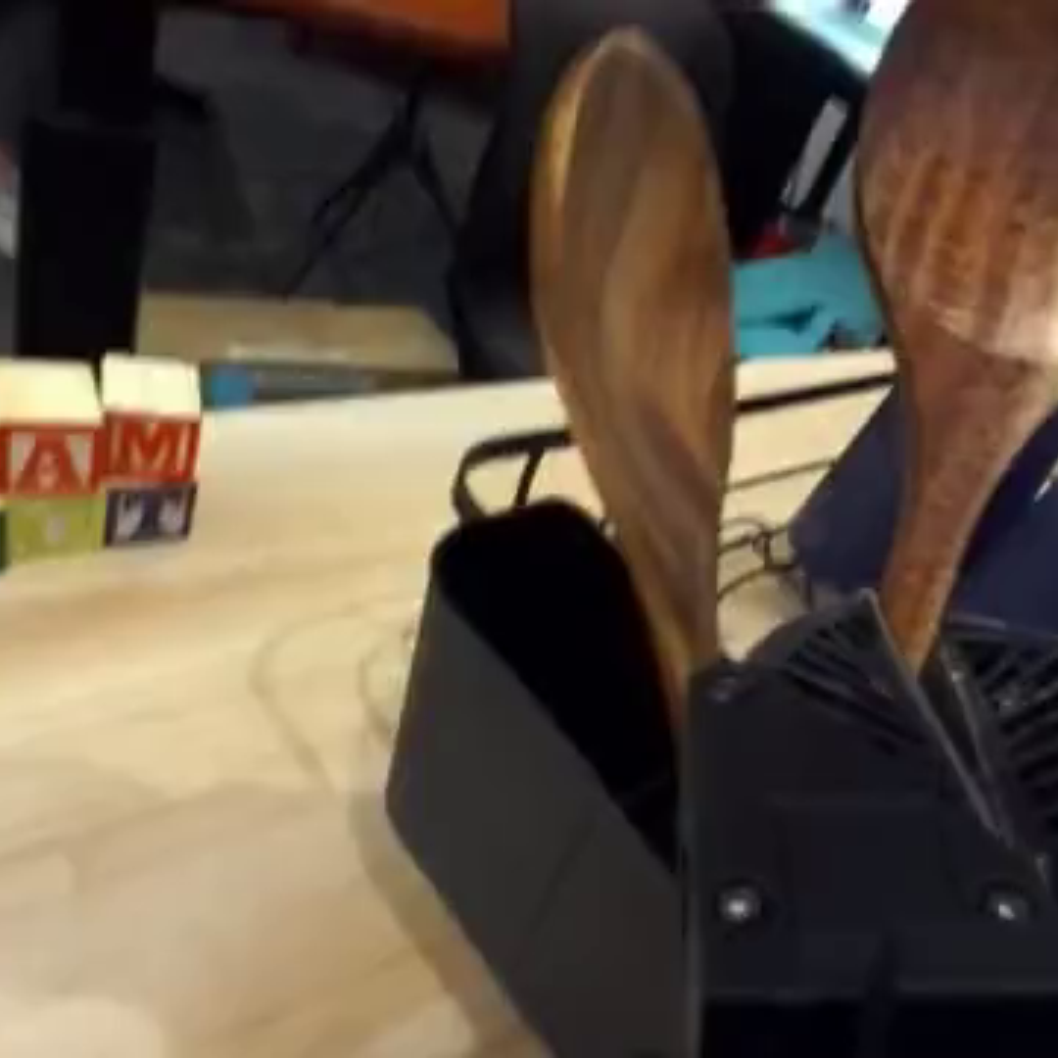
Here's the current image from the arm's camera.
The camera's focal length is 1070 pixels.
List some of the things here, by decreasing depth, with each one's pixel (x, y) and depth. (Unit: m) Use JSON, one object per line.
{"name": "black office chair", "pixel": [489, 274], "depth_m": 1.701}
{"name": "wooden letter block", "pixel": [136, 512], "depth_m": 0.379}
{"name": "wooden letter block", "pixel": [39, 527], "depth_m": 0.358}
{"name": "wooden letter block", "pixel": [151, 407], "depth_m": 0.358}
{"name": "black utensil holder", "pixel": [533, 783], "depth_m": 0.239}
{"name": "wooden spatula", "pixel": [630, 236], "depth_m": 0.212}

